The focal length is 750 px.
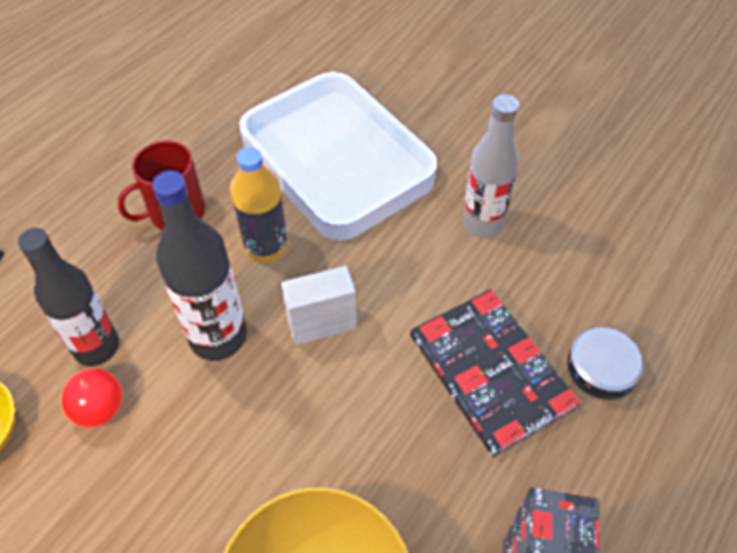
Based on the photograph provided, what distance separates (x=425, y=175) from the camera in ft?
3.518

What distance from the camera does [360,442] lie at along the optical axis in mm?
896

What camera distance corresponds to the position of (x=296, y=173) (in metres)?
1.121

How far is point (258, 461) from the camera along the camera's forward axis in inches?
34.80

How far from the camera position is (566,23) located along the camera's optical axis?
131.9cm

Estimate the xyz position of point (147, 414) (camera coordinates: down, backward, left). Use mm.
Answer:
(164, -915, 266)

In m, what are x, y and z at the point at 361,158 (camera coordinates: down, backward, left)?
(-0.181, -1.137, 0.010)

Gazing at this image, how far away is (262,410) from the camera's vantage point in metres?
0.918

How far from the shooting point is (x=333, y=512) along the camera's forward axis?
0.816 meters

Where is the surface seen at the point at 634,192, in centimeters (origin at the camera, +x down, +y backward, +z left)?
(-12.4, -110.2, -38.9)

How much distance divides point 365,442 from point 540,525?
0.269 meters

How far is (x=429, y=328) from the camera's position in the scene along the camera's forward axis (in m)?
0.960

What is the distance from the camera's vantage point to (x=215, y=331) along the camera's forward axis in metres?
0.896
